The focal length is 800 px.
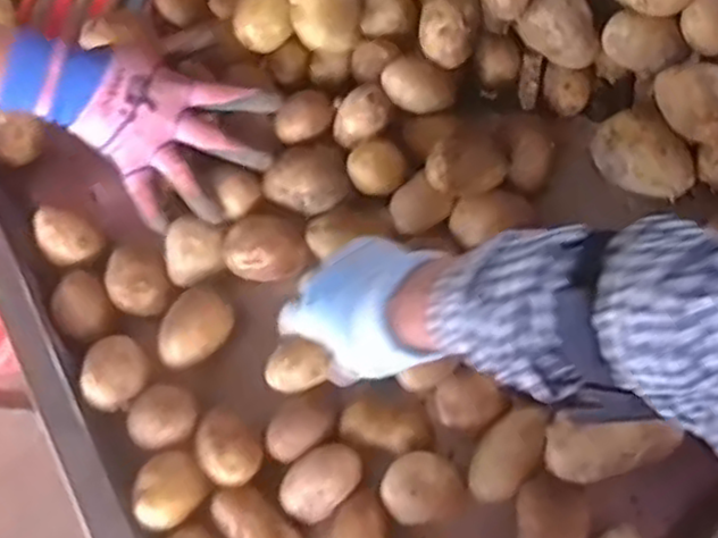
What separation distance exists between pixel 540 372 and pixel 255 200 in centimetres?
30.8

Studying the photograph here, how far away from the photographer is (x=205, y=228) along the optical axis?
0.646m

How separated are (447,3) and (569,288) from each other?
0.300 metres

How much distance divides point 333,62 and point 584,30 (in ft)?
0.685

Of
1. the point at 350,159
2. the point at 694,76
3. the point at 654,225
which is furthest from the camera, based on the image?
the point at 350,159

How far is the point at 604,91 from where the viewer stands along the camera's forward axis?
25.52 inches

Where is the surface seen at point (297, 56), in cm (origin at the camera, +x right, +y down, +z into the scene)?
(-5.0, -18.2, 68.0)

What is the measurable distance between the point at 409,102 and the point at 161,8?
0.251 meters

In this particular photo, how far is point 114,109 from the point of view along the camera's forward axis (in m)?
0.625

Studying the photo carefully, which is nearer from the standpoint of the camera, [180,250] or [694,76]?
[694,76]

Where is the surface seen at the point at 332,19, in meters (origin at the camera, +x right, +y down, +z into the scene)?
(-0.019, -0.194, 0.615)

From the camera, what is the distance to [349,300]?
50.2cm

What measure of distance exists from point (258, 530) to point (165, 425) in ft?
0.330

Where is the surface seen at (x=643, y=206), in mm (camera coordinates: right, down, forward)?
(234, -52, 626)

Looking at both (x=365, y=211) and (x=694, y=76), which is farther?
(x=365, y=211)

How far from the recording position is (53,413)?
0.618 metres

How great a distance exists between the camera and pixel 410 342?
0.478 m

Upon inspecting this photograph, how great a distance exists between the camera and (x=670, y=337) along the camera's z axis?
0.348 m

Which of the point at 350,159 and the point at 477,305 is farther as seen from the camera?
the point at 350,159

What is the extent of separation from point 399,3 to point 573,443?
14.72 inches

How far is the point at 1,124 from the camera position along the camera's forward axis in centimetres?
69.8

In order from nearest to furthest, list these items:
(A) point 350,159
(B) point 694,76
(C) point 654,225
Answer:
(C) point 654,225 < (B) point 694,76 < (A) point 350,159

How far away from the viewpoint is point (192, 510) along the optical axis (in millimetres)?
596
